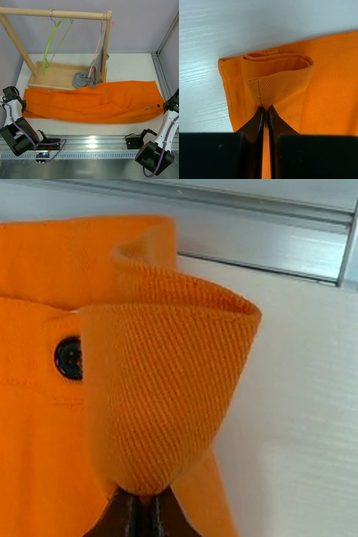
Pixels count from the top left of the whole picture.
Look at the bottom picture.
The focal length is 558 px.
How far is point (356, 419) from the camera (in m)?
0.244
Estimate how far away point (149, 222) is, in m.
0.254
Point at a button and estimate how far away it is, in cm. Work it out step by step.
Location: (67, 355)
Edges: (68, 337), (68, 378)
Size in the image = 378 - 337 = 41 px
Real size ~ 1.9 cm
Distance from the camera = focal length * real size / size in the image = 558 * 1.9 / 41 = 25.9 cm
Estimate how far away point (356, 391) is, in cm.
24.1
